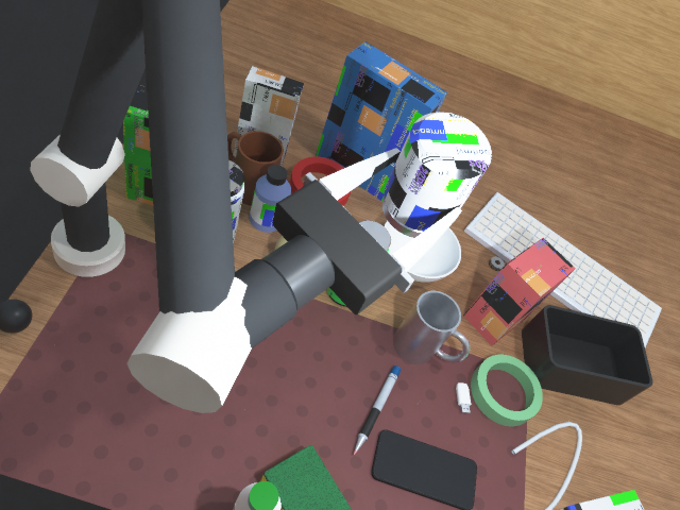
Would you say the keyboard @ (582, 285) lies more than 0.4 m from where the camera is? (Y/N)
Y

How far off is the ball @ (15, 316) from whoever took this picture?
approximately 0.733 m

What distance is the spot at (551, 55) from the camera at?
approximately 1.364 m

